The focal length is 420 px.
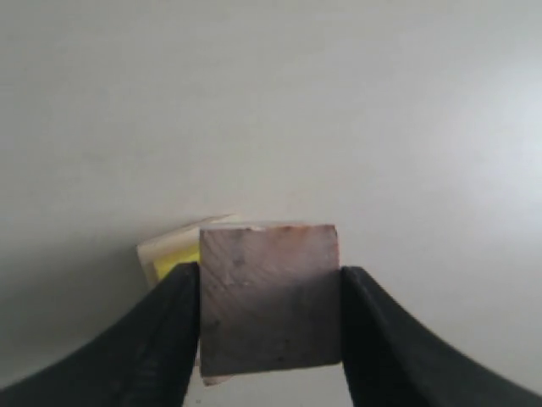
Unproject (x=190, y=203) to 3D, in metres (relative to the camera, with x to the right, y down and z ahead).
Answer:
(-0.075, 0.018, 0.395)

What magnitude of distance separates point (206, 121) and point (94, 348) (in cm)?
34.7

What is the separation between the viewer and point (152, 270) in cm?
30.2

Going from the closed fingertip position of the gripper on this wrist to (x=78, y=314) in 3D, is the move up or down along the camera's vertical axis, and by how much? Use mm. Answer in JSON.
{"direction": "down", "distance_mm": 79}

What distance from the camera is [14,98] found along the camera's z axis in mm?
362

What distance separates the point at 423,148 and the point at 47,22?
39.8 cm

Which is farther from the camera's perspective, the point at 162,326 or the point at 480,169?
the point at 480,169

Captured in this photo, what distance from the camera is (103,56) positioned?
38.6 cm

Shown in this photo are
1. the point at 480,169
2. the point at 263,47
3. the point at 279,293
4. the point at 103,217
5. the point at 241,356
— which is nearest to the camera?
the point at 241,356

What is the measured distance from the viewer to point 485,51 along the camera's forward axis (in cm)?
51.4

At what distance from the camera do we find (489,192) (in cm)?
49.5

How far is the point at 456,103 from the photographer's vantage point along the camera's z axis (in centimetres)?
49.4

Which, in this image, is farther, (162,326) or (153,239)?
(153,239)

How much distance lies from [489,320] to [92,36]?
51.1 cm

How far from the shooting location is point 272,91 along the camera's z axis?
430 mm

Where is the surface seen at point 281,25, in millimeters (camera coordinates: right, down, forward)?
(13, -167, 440)

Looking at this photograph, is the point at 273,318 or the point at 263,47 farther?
the point at 263,47

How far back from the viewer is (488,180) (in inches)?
19.55

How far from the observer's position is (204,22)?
417mm

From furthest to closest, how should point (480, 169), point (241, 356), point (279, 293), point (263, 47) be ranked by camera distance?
1. point (480, 169)
2. point (263, 47)
3. point (279, 293)
4. point (241, 356)

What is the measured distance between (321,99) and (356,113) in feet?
0.139

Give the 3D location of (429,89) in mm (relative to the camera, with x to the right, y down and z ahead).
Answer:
(185, -110, 485)

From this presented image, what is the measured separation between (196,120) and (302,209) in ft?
0.452

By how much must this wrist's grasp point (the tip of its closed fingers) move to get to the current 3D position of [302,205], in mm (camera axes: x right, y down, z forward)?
(33, -10, 308)

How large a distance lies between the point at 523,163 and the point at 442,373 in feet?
1.739

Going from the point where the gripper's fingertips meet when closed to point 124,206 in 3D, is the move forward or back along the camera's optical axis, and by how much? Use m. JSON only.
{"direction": "forward", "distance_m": 0.259}

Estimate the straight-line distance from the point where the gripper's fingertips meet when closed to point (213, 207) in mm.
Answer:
288
